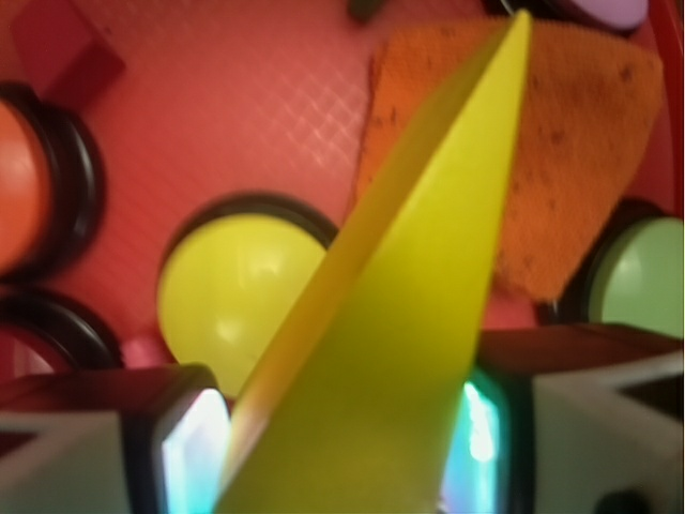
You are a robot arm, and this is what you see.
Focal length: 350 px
**So how far away from us is the point at (573, 169) in this picture? Report lengths in inches.**
4.6

**Can you estimate how far the point at (573, 169) is from the point at (544, 41)? Report lengths in inches.**
1.8

**Identify whichever of the point at (544, 41) and the point at (656, 32) lies farther from the camera.**
point at (656, 32)

**Distance of the point at (269, 45) relative to the point at (656, 32)? Report lengths in inches.**
7.7

**From where this photo was taken, how far away is the point at (86, 335)? Report lengths in inches.**
5.7

